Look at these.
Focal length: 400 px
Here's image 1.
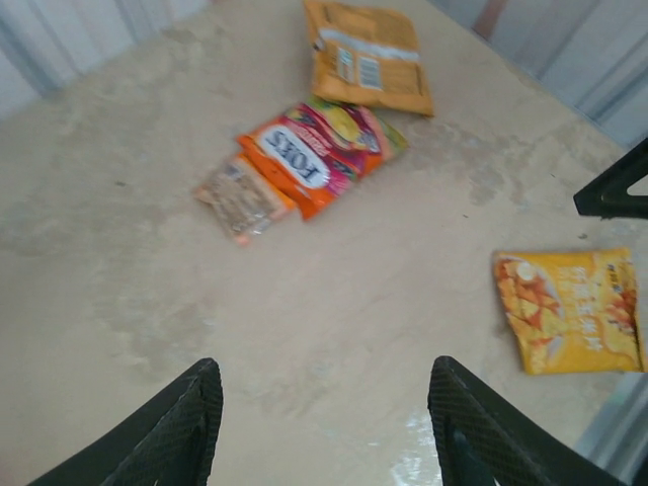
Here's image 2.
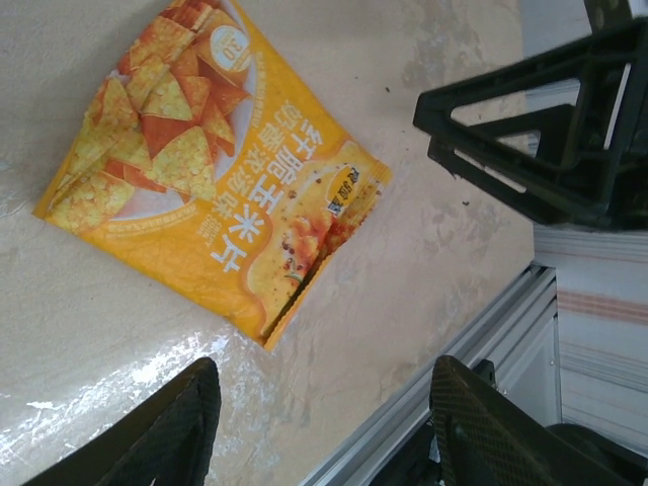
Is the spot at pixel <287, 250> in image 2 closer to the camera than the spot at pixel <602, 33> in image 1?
Yep.

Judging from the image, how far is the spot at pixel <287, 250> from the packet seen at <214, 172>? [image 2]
0.057 m.

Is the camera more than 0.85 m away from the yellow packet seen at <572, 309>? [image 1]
Nope.

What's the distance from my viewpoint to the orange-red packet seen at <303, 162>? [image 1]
0.449 m.

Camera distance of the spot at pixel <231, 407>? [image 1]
0.378 m.

